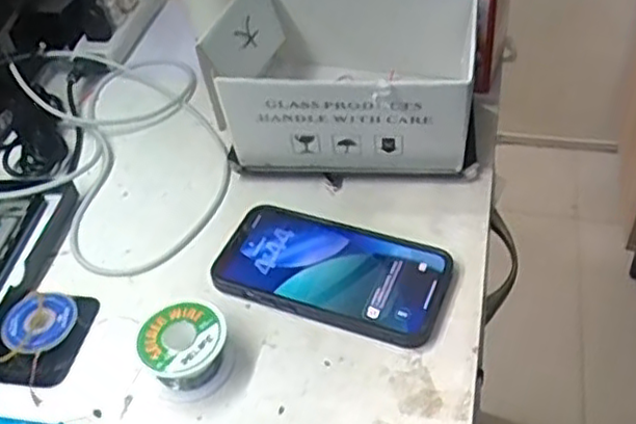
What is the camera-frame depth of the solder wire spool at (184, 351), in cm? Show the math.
Opposite edges: (184, 300), (184, 402)
True size across the line of sight ≈ 6.1 cm
Size in pixels = 402 - 300 = 102 px
Focal length ≈ 710 px
Distance = focal length * true size / size in pixels = 710 * 6.1 / 102 = 42.5 cm
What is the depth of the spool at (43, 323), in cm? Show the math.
Opposite edges: (1, 323), (75, 323)
True size across the line of sight ≈ 4.7 cm
Size in pixels = 75 - 1 = 74 px
Distance = focal length * true size / size in pixels = 710 * 4.7 / 74 = 45.1 cm
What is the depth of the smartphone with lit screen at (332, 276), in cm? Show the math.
Opposite edges: (229, 241), (442, 304)
True size across the line of sight ≈ 14.7 cm
Size in pixels = sqrt((442 - 229)^2 + (304 - 241)^2) = 222 px
Distance = focal length * true size / size in pixels = 710 * 14.7 / 222 = 47.0 cm
